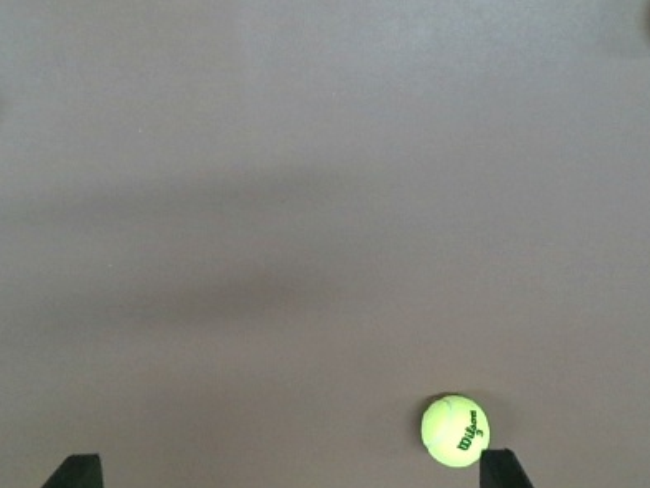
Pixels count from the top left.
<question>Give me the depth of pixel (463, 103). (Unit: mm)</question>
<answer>It's about 601 millimetres away.</answer>
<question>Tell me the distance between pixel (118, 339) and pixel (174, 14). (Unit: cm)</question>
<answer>roughly 33.7 centimetres</answer>
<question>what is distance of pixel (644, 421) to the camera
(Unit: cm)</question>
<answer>Roughly 67.7 centimetres from the viewpoint.</answer>
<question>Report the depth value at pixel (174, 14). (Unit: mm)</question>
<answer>The depth is 593 millimetres.</answer>
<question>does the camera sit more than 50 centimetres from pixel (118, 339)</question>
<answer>yes</answer>
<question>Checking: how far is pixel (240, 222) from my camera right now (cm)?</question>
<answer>Close to 64.2 centimetres.</answer>
